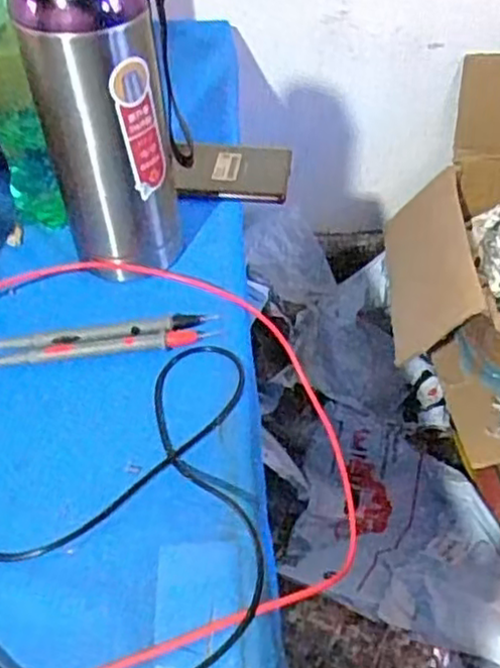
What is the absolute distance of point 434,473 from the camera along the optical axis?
1.053 m

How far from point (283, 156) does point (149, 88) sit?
0.650 feet

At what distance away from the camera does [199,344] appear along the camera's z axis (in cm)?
48.3

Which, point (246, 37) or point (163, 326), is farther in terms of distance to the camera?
point (246, 37)

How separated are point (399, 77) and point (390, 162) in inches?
5.38

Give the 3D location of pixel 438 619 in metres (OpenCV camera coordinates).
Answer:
(0.229, 0.345, 0.872)

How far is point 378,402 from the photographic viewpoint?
1075 mm

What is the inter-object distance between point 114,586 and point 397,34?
0.748 metres

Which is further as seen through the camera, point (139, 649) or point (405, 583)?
point (405, 583)

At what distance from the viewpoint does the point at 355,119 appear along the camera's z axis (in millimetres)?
966

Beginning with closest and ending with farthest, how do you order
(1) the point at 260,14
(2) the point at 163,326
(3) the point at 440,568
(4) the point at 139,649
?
(4) the point at 139,649, (2) the point at 163,326, (1) the point at 260,14, (3) the point at 440,568

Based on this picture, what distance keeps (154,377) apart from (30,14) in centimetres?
22.4

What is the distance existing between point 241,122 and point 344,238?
0.253 m

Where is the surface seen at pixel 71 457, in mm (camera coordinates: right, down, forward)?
(-104, 72, 438)

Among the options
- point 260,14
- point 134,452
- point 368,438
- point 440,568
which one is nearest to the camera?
point 134,452

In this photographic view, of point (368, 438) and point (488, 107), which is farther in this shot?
point (368, 438)

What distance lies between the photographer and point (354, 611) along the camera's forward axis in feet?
2.983

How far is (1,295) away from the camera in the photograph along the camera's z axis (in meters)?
0.517

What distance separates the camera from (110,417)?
1.487ft

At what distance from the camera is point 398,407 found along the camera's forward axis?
1083 millimetres

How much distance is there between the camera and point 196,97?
0.899 m

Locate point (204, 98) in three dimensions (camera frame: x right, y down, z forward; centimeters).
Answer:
(-5.7, -29.7, 90.5)

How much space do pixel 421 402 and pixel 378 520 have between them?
0.188 m
